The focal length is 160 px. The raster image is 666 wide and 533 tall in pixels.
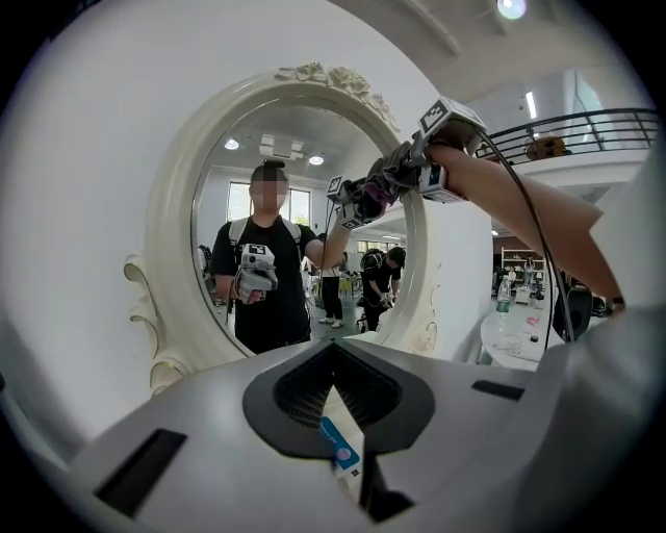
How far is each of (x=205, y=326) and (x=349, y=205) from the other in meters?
0.394

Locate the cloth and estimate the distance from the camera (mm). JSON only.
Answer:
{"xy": [376, 189], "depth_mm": 346}

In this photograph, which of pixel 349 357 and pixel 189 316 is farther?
pixel 189 316

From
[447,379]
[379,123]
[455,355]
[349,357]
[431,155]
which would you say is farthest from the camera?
[455,355]

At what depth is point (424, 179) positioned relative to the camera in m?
0.218

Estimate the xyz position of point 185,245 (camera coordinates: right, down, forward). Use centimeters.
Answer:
(-17.0, -2.3, 14.3)

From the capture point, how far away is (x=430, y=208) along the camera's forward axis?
0.353 metres

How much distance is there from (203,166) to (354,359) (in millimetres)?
270

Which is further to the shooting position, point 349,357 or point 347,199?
point 347,199

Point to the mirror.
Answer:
(280, 240)

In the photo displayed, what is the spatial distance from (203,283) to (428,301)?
458 millimetres

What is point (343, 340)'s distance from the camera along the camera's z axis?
3.90 inches

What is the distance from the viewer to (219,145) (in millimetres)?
167

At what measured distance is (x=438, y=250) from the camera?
377 mm

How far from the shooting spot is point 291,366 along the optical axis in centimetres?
6.8

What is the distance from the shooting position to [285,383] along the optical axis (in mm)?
61

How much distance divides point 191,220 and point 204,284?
86mm

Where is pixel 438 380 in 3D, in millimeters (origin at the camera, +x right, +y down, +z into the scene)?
(45, 49, 50)

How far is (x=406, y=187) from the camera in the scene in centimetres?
30.2
